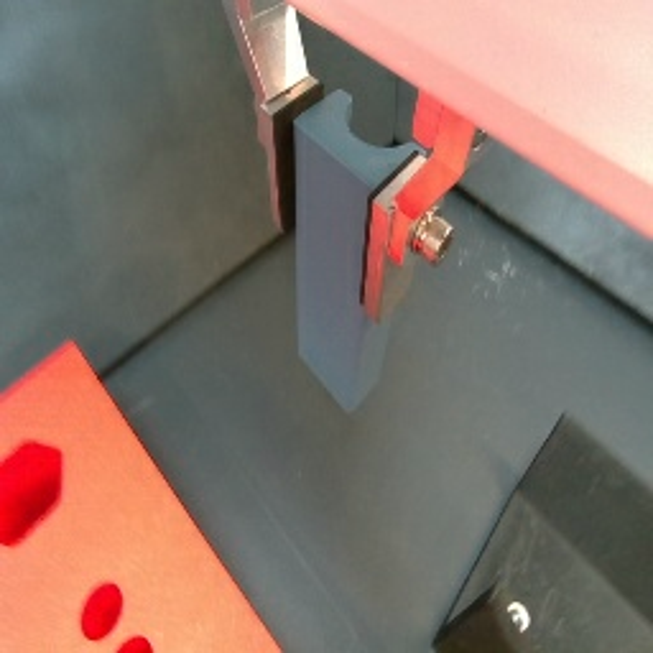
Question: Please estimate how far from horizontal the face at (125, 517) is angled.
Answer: ~0 deg

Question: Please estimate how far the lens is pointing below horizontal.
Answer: ~52 deg

